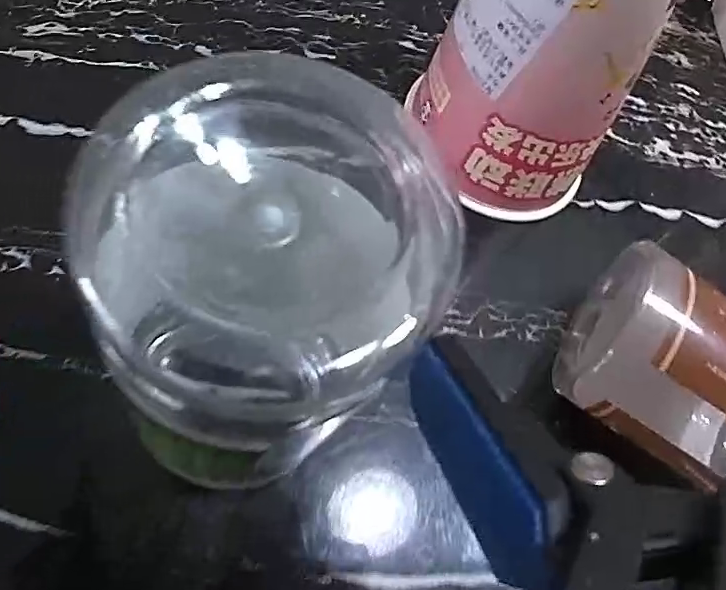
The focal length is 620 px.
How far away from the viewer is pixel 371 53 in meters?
0.28

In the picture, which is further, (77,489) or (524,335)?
(524,335)

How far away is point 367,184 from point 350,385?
28 millimetres

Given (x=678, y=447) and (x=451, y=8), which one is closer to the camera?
(x=678, y=447)

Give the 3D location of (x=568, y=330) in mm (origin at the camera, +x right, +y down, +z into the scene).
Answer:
(82, 17, 234)

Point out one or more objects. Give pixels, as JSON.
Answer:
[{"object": "clear plastic cup", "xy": [264, 243]}]

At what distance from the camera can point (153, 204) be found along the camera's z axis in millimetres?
77

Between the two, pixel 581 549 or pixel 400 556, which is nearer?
pixel 581 549

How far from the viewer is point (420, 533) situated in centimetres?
19.8

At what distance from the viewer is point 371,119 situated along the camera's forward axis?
3.53 inches

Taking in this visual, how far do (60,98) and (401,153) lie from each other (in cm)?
20.4

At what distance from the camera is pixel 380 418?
0.21 meters

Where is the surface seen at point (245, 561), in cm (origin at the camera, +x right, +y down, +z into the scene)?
(-3.1, 8.6, 18.1)

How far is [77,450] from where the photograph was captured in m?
0.18

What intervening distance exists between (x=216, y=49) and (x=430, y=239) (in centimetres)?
21.3

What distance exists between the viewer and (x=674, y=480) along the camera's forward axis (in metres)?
0.22

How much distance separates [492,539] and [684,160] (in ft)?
0.91

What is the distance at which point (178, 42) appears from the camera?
0.26 metres
